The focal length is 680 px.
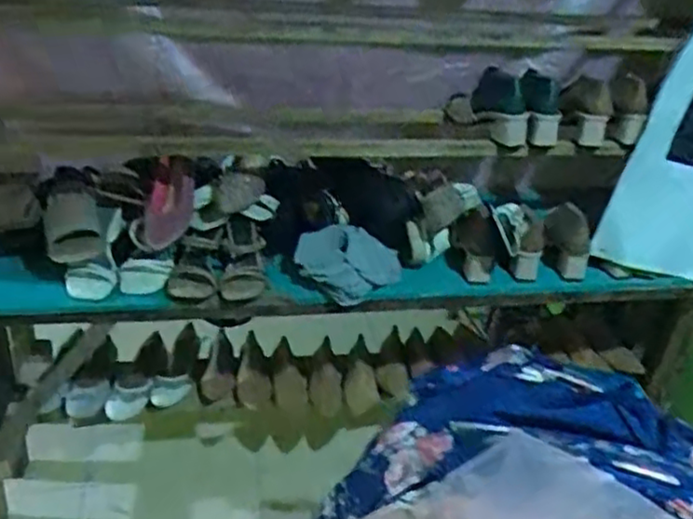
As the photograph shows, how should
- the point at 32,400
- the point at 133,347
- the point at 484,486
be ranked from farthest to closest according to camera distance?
the point at 133,347 > the point at 32,400 > the point at 484,486

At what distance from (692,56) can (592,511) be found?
0.834 metres

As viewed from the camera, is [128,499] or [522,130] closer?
[522,130]

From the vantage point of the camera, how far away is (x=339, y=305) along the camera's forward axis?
50.67 inches

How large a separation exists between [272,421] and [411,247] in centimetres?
70.6

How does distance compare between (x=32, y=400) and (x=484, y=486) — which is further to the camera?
(x=32, y=400)

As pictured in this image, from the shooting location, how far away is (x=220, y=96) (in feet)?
4.697

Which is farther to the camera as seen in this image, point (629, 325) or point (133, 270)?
point (629, 325)

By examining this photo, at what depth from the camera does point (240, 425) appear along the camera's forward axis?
1.796 metres

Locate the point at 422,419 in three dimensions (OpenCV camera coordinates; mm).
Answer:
(104, 221, 935)

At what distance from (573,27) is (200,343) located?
1156mm

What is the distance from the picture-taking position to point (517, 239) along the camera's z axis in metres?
1.286

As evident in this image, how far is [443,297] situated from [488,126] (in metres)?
0.360

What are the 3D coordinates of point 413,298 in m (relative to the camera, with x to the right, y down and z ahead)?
(0.129, 0.075, 1.320)

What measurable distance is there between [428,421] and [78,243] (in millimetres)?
647

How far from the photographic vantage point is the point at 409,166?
145.5 centimetres

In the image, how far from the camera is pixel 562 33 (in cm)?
139.4

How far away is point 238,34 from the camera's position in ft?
3.628

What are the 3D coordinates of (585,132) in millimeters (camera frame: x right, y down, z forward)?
(457, -243, 1301)

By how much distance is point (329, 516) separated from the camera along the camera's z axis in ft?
3.323

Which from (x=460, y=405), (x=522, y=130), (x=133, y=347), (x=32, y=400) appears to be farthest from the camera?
(x=133, y=347)

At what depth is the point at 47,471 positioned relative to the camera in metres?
1.700

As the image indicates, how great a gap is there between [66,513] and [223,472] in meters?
0.383
